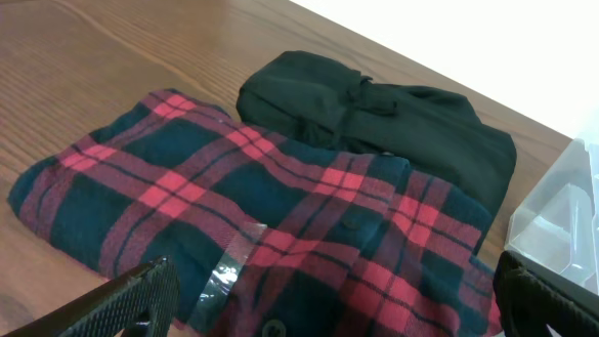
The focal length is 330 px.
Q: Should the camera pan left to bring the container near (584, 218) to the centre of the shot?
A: no
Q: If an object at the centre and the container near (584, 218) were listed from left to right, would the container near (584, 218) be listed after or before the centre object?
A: after
